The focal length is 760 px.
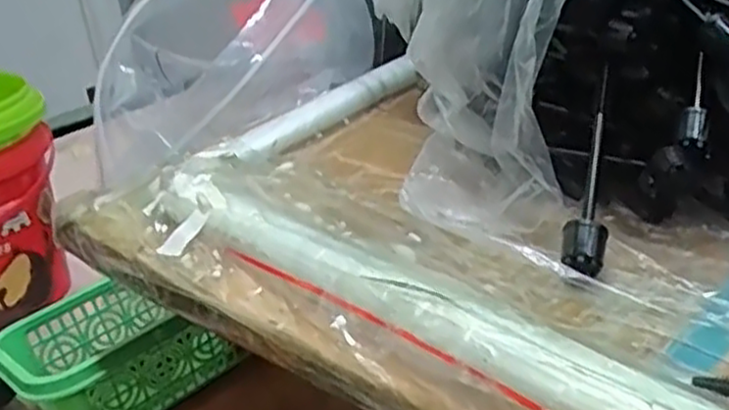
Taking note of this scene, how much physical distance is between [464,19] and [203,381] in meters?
0.26

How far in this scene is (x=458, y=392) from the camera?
0.701 ft

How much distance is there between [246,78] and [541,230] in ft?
0.79

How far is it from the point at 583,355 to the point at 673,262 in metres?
0.08

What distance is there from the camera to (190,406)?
0.43m

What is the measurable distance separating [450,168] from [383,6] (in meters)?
0.12

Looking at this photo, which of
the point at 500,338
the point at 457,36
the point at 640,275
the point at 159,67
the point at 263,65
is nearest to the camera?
the point at 500,338

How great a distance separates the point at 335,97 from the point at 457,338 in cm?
23.9

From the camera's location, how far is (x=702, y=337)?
0.751 ft

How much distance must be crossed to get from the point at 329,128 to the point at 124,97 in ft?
0.76

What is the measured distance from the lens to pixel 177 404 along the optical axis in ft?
1.41

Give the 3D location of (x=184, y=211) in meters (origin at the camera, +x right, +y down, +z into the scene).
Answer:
(-0.078, 0.003, 0.327)

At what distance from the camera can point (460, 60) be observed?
0.30 m

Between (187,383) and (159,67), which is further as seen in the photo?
(159,67)

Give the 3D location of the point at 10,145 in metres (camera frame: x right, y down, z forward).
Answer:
(-0.225, -0.038, 0.481)

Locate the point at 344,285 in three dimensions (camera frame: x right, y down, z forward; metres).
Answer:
(-0.007, 0.027, 0.253)

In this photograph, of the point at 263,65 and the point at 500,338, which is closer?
the point at 500,338

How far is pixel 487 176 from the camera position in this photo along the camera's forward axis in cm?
33.6

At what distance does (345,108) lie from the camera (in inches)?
16.79

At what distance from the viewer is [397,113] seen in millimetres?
439

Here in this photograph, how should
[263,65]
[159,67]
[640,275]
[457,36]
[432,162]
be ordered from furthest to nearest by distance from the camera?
[159,67] > [263,65] > [432,162] > [457,36] > [640,275]

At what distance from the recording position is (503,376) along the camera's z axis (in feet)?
0.68

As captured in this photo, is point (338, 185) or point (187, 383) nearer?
point (338, 185)
